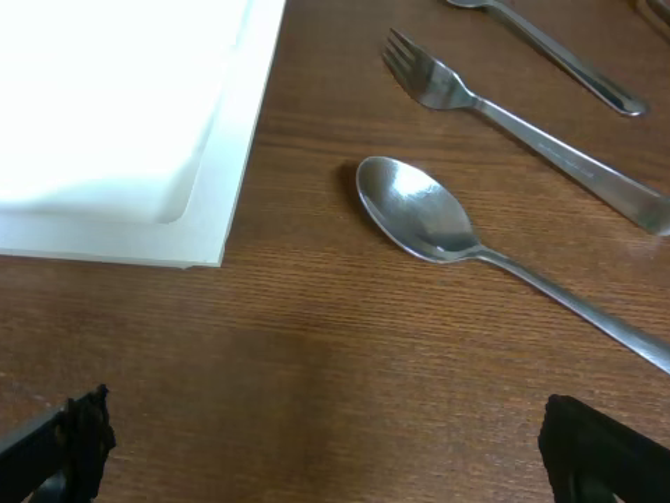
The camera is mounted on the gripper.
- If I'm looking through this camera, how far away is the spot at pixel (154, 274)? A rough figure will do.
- Around 21 cm
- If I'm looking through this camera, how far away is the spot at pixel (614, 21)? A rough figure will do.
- Around 31 cm
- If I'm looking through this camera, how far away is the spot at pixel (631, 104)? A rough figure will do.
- Around 27 cm
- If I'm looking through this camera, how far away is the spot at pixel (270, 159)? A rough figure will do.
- Around 25 cm
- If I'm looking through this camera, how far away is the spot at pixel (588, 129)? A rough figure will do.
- Around 26 cm
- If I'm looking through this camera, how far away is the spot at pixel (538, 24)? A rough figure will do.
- Around 31 cm
